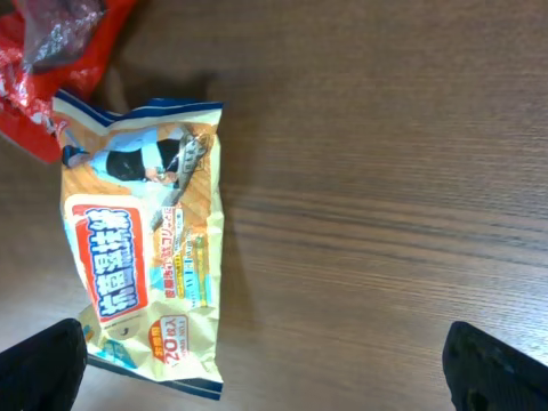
[INFO] the yellow packet at [140, 195] horizontal offset from tool tip: left by 7.7 cm
[INFO] wrist image vertical delta from the gripper's centerline to the red snack packet at [3, 66]: up by 5.2 cm
[INFO] the red snack packet at [3, 66] left-right relation to gripper: left
[INFO] forward gap from fingertips along the tool axis to the yellow packet at [140, 195]: 14.0 cm
[INFO] gripper advance to level with the red snack packet at [3, 66]: 20.2 cm
